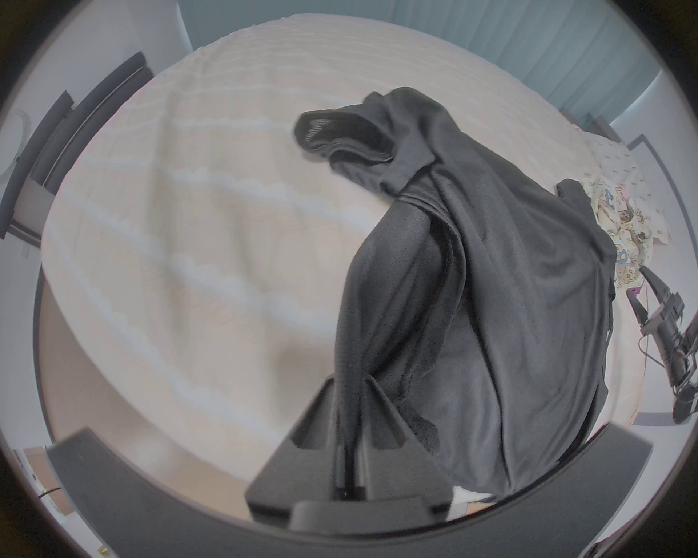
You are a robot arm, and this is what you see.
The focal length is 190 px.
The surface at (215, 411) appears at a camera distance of 0.094 m.
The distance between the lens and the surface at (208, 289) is 0.109 m.
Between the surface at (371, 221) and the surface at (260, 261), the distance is 0.081 m.
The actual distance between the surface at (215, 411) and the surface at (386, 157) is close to 0.216 m.
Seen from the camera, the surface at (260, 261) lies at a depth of 0.117 m.
